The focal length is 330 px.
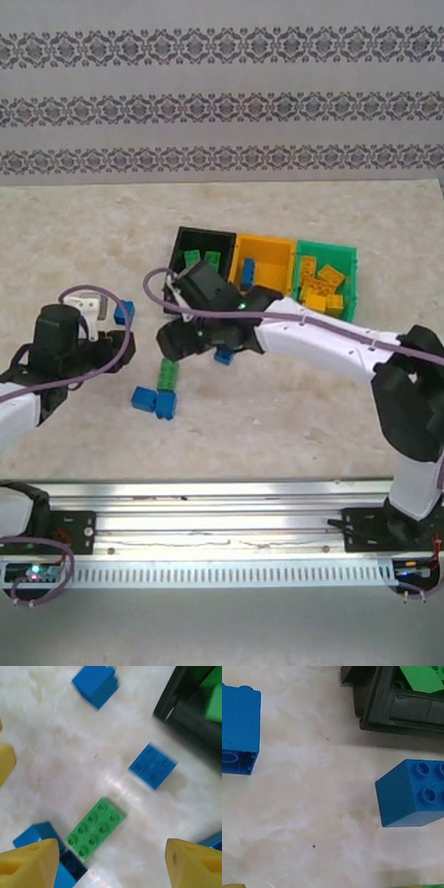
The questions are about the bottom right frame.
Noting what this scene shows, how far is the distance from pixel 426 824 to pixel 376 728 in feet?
0.237

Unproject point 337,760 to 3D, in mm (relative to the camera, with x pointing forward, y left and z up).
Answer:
(220, -3, 11)

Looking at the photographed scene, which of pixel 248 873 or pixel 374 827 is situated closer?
pixel 248 873

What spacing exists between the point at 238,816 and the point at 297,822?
0.035m

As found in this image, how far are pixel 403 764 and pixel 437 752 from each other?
2.93 inches

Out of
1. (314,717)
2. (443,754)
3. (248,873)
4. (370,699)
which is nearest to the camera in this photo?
(248,873)

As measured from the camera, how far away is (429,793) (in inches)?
7.35

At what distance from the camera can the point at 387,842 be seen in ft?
0.687

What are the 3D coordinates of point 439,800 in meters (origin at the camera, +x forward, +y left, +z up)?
(0.188, -0.061, -0.014)

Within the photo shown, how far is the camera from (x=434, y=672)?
0.237m

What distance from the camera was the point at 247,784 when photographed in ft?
0.626

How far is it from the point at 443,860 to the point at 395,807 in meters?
0.056

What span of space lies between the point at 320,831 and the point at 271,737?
0.068 metres

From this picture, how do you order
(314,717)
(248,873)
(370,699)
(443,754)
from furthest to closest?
(443,754) > (314,717) > (370,699) > (248,873)

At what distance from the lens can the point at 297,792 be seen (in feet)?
0.658

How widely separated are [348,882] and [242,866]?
0.062 meters

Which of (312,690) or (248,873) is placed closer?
(248,873)

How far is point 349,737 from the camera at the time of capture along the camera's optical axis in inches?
9.07

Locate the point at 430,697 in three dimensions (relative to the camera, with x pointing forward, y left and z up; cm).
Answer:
(21.0, -6.2, 5.0)

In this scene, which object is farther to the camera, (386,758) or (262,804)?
(386,758)

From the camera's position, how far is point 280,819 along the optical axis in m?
0.190

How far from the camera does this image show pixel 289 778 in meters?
0.202

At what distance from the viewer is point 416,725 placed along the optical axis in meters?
0.214
